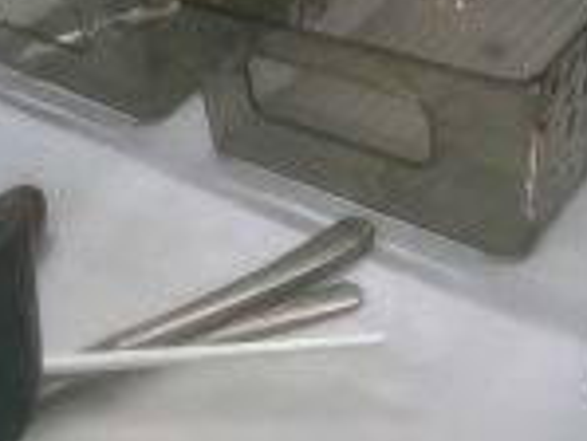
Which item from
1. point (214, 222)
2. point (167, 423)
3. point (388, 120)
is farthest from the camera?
point (214, 222)

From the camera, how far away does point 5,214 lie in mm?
93

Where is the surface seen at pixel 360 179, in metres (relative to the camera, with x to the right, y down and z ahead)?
(0.025, -0.016, 0.334)

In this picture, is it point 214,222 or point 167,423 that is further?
point 214,222

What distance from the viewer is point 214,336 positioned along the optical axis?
0.297 m

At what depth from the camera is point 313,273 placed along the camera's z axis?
0.312 m

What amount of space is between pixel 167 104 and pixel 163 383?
6.53 inches

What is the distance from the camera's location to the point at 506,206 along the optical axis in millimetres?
297

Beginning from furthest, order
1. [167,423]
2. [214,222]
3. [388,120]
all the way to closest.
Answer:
[214,222], [388,120], [167,423]

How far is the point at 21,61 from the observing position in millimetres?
450

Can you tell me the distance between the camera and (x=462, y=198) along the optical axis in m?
0.306

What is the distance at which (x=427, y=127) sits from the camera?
11.61 inches

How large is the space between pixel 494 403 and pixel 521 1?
25.7cm

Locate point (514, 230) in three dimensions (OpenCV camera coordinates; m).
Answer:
(0.076, 0.003, 0.303)

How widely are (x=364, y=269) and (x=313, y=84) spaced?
77 mm

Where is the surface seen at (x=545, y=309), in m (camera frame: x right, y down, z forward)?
(0.085, 0.030, 0.295)

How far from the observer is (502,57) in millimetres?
414

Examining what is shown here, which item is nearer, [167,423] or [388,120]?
[167,423]

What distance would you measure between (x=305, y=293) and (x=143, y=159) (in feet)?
0.396

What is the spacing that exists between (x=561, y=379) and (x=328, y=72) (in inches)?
5.05

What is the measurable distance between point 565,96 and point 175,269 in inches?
6.08

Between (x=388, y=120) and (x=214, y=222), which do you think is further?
(x=214, y=222)

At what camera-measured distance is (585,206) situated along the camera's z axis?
13.03 inches
